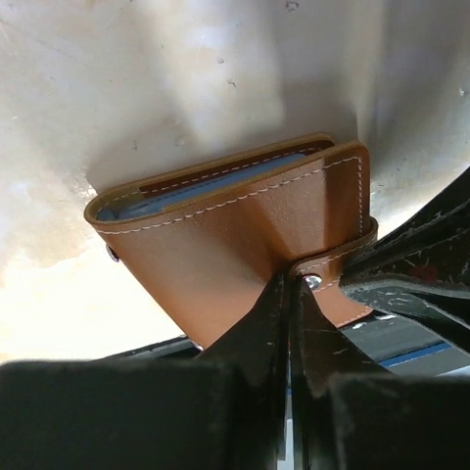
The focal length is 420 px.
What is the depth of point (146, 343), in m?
0.195
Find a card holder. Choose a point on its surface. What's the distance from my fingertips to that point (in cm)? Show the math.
Where the fingertips would meet: at (287, 290), depth: about 14.9 cm
Card holder: at (227, 235), depth: about 12.5 cm
Ahead = object depth - fingertip depth = 12.5 - 14.9 = -2.4 cm
Right of the fingertips: about -1.8 cm
Down from the fingertips: about -1.9 cm
Straight-line distance = sqrt(ahead^2 + right^2 + down^2) = sqrt((-2.4)^2 + (-1.8)^2 + (-1.9)^2) = 3.6 cm
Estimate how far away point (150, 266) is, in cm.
12.8
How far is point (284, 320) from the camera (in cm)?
10.3
